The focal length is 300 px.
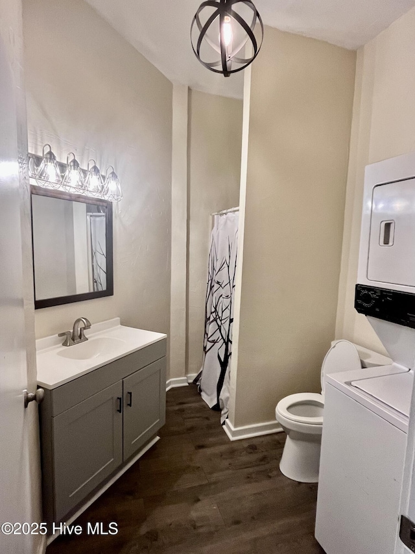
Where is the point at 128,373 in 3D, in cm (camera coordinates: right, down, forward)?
(-47, 57, 174)

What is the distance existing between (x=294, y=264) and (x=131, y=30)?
198 centimetres

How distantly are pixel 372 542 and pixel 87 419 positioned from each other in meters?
1.32

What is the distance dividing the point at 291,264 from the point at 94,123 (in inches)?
65.4

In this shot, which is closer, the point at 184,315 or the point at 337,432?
the point at 337,432

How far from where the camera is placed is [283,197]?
6.86 ft

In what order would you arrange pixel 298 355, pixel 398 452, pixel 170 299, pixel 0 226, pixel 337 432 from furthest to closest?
pixel 170 299 → pixel 298 355 → pixel 337 432 → pixel 398 452 → pixel 0 226

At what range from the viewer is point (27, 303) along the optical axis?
115 cm

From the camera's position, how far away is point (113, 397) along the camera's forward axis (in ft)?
5.40

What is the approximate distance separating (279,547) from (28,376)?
141 cm

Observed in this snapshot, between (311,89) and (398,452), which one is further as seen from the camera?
(311,89)

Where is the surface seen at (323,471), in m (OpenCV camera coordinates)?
(0.54, 0.90, 1.37)

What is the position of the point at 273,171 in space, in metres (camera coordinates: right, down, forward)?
(0.45, -0.73, 2.04)

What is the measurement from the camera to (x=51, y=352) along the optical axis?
1695 millimetres

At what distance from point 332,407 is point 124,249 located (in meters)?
1.72

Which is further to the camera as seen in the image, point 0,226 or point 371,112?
point 371,112

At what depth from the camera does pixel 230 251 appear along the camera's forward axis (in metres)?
2.47

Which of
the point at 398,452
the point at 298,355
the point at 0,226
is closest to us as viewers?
the point at 0,226

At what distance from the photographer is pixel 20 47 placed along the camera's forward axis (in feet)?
3.42

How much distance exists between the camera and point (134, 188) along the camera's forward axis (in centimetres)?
231

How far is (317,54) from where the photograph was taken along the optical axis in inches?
80.4

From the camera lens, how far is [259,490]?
1745 mm

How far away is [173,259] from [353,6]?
83.2 inches
